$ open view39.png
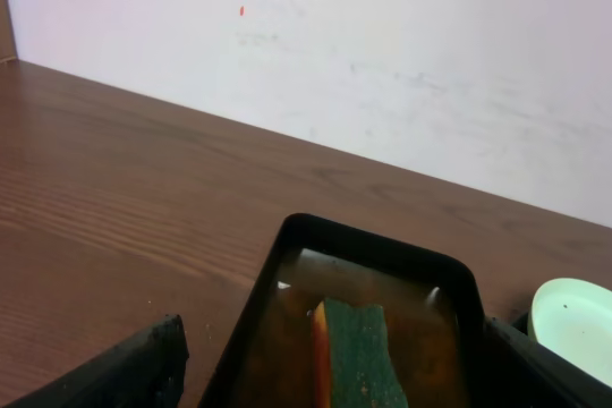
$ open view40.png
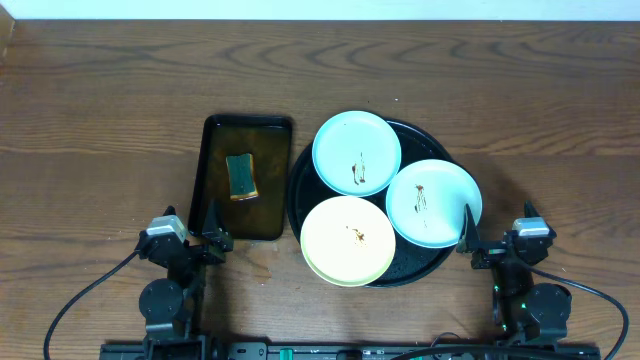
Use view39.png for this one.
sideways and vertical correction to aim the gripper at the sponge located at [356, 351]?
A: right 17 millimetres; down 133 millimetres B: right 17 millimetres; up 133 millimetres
A
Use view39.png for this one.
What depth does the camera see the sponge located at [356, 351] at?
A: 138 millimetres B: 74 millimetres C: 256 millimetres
C
